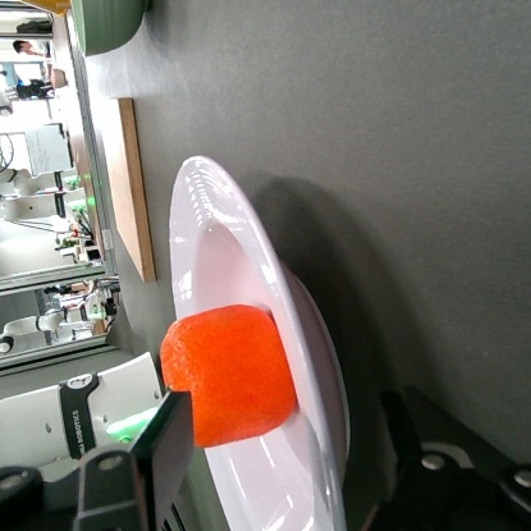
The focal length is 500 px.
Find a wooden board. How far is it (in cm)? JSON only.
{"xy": [117, 115], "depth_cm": 60.7}
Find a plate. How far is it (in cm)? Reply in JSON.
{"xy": [277, 480], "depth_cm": 24.9}
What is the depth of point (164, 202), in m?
0.496
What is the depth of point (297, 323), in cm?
13.7
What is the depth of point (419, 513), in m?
0.089
